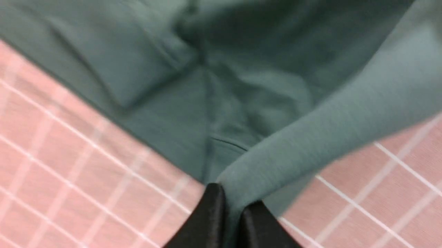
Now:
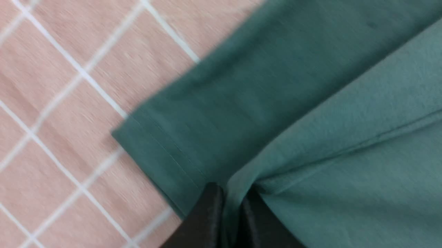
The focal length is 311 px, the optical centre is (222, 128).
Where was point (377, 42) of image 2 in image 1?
out of view
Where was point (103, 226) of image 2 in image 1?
out of view
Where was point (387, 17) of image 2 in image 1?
out of view
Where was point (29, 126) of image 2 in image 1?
out of view
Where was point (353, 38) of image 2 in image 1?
out of view
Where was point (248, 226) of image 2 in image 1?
on the gripper
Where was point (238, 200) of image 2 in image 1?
on the gripper
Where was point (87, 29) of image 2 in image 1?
out of view
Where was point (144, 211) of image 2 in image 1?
out of view
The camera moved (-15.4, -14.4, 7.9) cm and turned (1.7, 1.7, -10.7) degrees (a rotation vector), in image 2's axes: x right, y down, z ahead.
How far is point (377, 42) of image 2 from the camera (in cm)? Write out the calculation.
Match in image 1: out of view, so can't triangulate
Estimated depth ≈ 13.0 cm
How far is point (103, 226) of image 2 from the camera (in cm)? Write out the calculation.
Match in image 1: out of view, so can't triangulate
Estimated depth ≈ 17.5 cm
